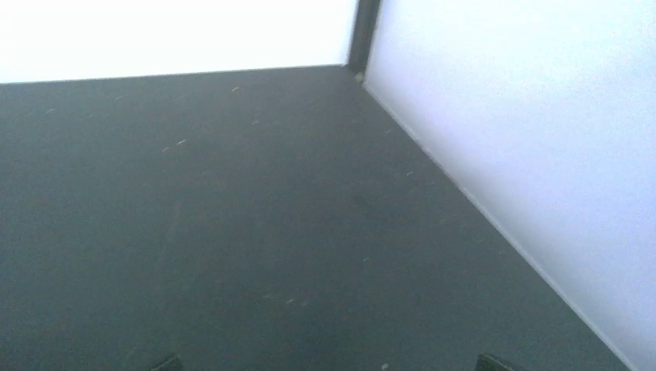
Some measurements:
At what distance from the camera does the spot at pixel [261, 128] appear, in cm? 40.9 cm.
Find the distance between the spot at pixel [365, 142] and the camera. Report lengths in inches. 16.4 in.
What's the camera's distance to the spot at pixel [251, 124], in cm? 41.2 cm.
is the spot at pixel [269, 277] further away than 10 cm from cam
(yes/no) Yes.
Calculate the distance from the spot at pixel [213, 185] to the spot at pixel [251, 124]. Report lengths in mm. 117 mm.
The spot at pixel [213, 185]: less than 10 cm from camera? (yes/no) No.
